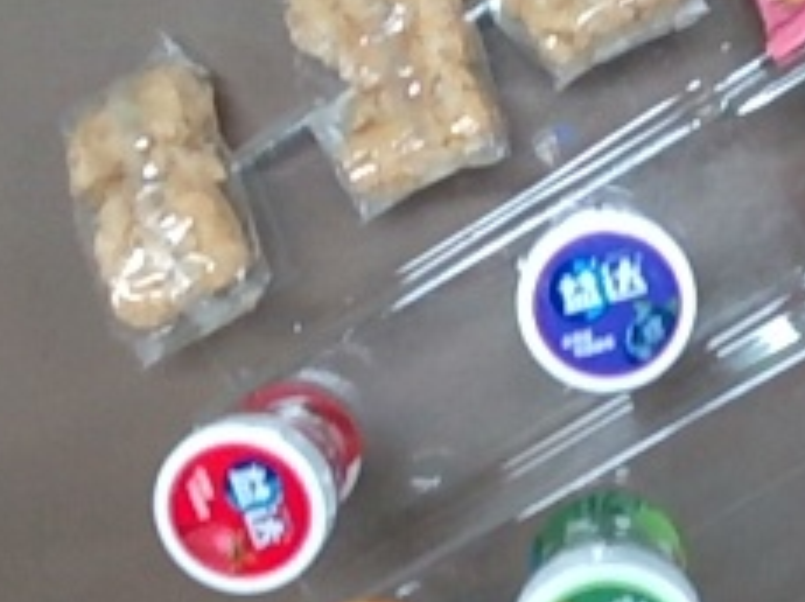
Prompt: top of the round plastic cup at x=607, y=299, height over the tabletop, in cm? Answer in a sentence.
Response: Its top is 17.1 cm up.

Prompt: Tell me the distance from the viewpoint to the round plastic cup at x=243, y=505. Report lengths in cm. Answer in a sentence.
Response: I'd estimate 42.2 cm.

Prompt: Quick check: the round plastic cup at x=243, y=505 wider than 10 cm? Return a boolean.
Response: false

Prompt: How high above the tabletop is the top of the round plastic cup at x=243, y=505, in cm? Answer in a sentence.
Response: It reaches 17.1 cm.

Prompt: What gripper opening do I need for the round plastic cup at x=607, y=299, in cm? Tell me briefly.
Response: Roughly 5.4 cm.

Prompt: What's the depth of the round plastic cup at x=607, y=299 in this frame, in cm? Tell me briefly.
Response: Approximately 40.8 cm.

